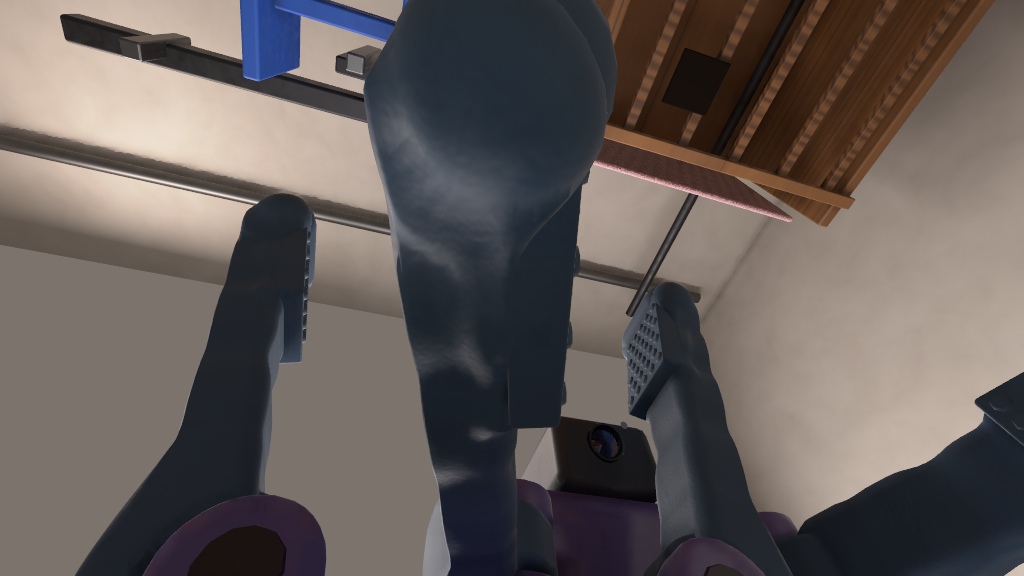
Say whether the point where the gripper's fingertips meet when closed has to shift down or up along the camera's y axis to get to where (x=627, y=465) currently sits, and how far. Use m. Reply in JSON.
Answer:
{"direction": "down", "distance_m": 0.054}

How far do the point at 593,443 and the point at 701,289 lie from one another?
342.0cm

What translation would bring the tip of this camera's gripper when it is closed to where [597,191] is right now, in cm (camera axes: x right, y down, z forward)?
(56.0, -62.0, 262.1)

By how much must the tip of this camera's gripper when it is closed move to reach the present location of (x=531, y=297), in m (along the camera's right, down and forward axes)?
(0.010, 0.004, -0.099)

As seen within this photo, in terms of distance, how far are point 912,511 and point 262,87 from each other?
1.98 m

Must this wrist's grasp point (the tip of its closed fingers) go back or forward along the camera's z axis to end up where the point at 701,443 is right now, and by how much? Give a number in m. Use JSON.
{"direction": "back", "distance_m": 0.048}

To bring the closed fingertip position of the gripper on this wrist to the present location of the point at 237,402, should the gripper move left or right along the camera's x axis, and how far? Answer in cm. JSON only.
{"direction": "left", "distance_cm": 3.4}

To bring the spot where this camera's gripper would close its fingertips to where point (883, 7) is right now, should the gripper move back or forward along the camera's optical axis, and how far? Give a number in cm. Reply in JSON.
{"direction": "forward", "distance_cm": 129.5}

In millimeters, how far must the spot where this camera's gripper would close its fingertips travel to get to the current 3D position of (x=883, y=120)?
2235

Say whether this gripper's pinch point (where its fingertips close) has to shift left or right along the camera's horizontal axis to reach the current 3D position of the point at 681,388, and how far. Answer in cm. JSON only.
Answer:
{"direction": "right", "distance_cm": 4.9}

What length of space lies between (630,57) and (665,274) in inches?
59.39

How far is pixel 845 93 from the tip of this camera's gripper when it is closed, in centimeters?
243.3

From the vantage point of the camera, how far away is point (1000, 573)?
77 mm

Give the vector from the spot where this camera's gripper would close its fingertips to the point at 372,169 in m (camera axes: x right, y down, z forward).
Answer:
(-0.838, -0.716, 2.456)

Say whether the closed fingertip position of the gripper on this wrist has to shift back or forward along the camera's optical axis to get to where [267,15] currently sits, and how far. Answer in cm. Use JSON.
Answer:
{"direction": "forward", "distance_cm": 114.7}

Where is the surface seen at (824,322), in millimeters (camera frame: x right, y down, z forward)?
(1740, 192, 2379)

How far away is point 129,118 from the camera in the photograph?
92.78 inches

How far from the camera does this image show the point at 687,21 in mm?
2199

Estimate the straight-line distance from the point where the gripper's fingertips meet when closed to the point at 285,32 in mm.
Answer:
1719

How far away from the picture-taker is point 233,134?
2434mm
